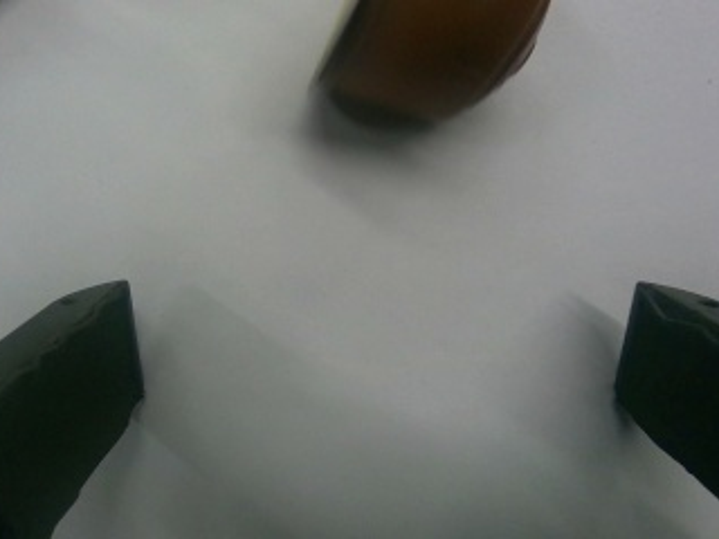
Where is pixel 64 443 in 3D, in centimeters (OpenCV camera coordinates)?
(-3.9, 2.3, 6.2)

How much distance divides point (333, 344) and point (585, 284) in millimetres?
54

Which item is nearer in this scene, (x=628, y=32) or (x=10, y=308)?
(x=10, y=308)

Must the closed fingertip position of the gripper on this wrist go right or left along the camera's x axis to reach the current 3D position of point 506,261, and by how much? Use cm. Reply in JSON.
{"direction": "right", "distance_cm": 2.8}

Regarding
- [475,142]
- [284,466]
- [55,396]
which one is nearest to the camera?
[55,396]

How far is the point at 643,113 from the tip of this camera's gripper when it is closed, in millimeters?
77

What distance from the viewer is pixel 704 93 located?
11.9cm

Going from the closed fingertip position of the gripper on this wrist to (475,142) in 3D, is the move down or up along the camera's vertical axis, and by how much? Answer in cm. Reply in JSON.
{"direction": "up", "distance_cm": 3.5}

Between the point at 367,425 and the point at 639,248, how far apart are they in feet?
0.228

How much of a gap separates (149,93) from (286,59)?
0.109ft

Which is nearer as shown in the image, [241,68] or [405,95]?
[405,95]

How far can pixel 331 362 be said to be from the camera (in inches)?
3.82

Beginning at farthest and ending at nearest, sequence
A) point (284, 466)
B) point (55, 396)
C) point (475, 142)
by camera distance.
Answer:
point (475, 142)
point (284, 466)
point (55, 396)

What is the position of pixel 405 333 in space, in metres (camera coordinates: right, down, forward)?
(0.009, 0.013, 0.100)

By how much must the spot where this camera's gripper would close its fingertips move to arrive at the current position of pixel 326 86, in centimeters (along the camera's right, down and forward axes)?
(-1.1, -4.9, 0.2)

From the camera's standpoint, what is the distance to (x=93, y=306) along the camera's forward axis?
7.0cm

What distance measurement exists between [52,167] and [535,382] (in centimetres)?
11.3

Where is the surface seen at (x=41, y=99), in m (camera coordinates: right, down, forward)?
(-0.074, -0.040, 0.109)

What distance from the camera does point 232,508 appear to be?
0.088 m

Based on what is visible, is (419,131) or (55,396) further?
(419,131)

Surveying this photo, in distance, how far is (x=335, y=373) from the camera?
0.317 feet

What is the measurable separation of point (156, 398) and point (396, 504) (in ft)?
0.164

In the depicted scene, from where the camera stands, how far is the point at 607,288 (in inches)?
4.13

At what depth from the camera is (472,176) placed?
0.110 m

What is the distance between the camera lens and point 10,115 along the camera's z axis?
10.8 centimetres

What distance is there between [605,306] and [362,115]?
67 mm

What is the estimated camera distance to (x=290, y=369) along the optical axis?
0.096 metres
